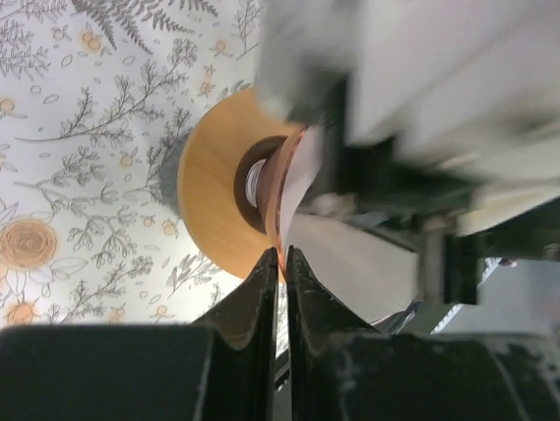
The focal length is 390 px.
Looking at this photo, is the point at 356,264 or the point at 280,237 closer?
the point at 280,237

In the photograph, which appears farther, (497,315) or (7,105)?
(497,315)

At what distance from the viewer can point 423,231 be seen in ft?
0.332

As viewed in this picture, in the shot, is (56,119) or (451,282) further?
(56,119)

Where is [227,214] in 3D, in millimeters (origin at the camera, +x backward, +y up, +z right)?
(-215, -2, -29)

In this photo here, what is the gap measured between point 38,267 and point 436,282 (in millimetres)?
306

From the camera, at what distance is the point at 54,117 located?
0.295m

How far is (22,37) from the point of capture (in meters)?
0.280

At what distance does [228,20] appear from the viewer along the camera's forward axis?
353 millimetres

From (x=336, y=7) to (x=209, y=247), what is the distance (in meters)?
0.176

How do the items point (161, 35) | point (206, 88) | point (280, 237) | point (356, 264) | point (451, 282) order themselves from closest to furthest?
1. point (451, 282)
2. point (280, 237)
3. point (356, 264)
4. point (161, 35)
5. point (206, 88)

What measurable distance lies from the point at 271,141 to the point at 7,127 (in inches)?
8.08

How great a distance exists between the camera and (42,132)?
0.293 meters

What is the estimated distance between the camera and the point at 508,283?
0.612 m

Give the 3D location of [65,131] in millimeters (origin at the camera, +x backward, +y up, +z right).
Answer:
(-300, 61, -167)

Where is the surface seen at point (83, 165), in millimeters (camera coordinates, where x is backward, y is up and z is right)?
(-308, 36, -157)

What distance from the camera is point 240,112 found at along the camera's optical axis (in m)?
0.209

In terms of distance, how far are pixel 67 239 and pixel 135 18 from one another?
0.616 ft

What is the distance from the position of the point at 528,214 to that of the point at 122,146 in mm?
298

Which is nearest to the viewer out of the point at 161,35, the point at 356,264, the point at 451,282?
the point at 451,282

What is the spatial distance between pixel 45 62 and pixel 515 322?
0.728 meters

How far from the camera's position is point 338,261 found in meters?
0.164

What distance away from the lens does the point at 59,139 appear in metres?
0.299
